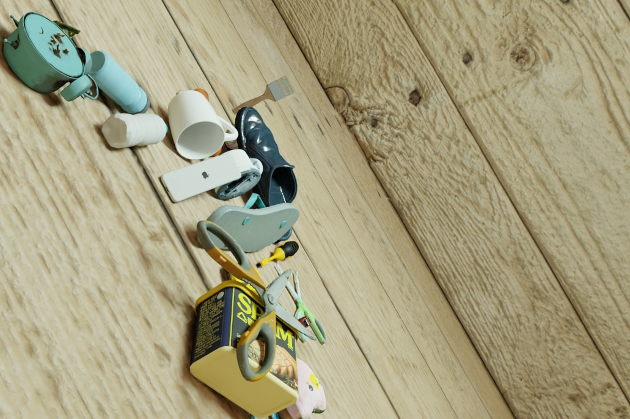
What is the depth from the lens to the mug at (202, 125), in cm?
91.8
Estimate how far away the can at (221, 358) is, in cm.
67.4
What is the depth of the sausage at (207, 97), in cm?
100.1
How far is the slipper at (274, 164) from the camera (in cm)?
105.9
